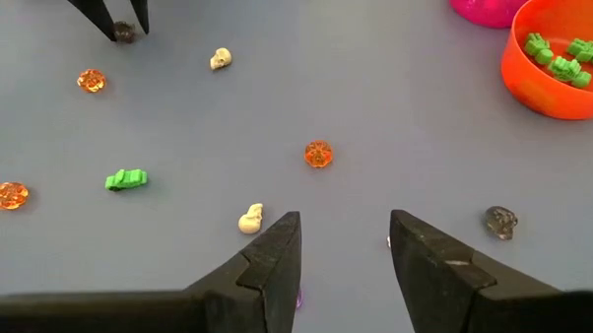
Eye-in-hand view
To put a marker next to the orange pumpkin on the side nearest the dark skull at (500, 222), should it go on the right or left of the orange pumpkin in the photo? right
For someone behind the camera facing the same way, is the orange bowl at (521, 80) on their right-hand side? yes
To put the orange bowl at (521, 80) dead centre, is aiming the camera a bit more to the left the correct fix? no
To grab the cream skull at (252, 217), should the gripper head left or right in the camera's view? left
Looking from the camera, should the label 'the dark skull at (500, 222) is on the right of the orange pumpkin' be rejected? no
